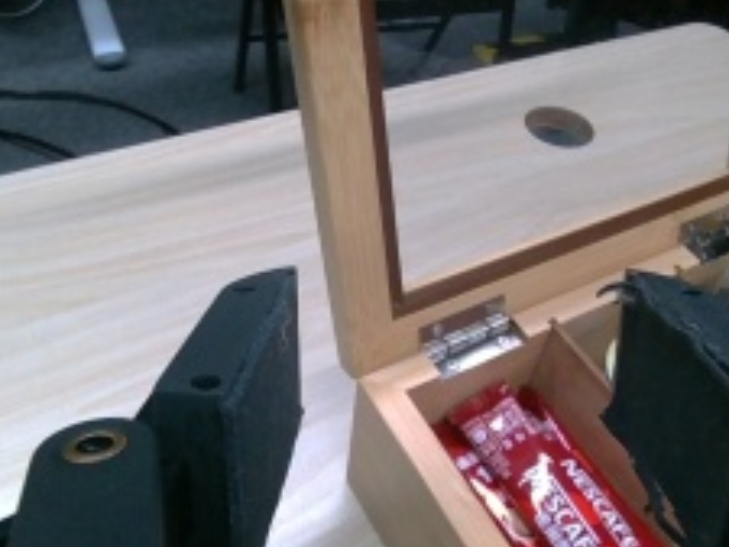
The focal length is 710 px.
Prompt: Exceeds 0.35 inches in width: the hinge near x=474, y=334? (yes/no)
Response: yes

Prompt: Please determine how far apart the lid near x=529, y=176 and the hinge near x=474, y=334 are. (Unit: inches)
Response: Going straight from the lid near x=529, y=176 to the hinge near x=474, y=334 covers 2.5 inches.

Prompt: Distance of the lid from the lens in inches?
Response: From the viewpoint of this photo, the lid is 10.3 inches away.

